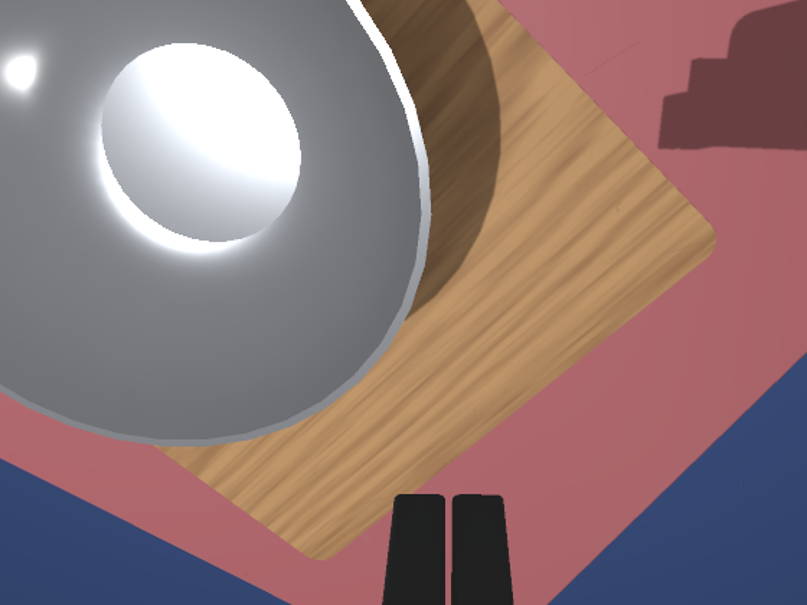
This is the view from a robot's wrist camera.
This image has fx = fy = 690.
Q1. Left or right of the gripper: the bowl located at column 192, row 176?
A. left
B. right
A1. A.

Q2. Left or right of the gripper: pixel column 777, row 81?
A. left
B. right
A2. B.

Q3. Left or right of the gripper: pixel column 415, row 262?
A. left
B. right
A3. A.

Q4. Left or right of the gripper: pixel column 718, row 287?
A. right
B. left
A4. A.

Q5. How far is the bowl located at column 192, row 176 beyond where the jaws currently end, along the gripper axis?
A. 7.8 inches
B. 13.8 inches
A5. A.

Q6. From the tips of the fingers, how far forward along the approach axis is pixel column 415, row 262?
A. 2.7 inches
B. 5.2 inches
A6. B.

